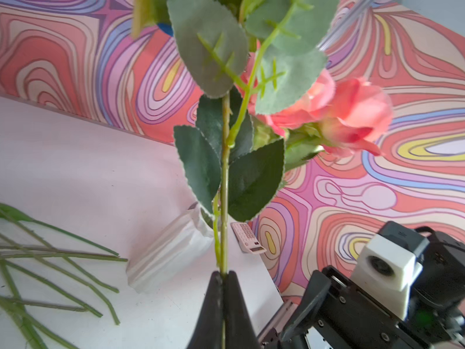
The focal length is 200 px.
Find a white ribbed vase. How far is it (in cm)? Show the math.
Position in the image: (170, 252)
Opposite edges: (158, 236), (183, 269)
Span in pixels = √((183 - 158)² + (269 - 236)²) = 41 px
True span ≈ 7.4 cm
Distance = focal length × true span / span in pixels = 200 × 7.4 / 41 = 36.1 cm
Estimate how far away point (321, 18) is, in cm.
7.4
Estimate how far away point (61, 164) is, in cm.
46.1
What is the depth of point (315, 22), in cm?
7.5
